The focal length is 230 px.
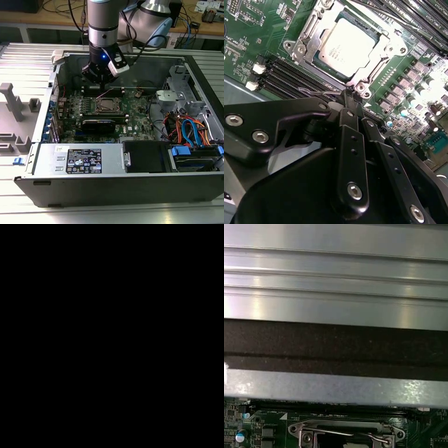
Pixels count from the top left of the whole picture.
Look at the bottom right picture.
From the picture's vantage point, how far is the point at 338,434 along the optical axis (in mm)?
194

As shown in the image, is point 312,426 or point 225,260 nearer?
point 312,426

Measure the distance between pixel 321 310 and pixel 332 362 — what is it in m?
0.19

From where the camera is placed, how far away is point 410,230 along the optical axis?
0.810 ft

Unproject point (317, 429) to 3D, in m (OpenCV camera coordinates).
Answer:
(-0.016, 0.080, 0.191)

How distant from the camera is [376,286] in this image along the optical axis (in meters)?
0.24

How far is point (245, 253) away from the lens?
22.9 centimetres

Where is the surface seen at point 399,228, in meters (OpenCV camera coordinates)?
(0.064, -0.110, 0.246)

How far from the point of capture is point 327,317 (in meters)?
0.24

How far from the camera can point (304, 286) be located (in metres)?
0.23

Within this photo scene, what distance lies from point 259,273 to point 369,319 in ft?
0.40

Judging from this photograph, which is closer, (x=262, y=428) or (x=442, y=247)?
(x=262, y=428)

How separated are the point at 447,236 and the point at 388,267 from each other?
0.07 m

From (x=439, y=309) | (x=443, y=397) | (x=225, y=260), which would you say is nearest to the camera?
(x=443, y=397)

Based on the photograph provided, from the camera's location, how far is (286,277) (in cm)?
23.3

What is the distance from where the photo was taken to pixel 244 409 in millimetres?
175

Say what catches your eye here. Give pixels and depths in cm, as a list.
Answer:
- case wall (313,292): 23.7 cm

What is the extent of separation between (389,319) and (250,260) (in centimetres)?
15.5
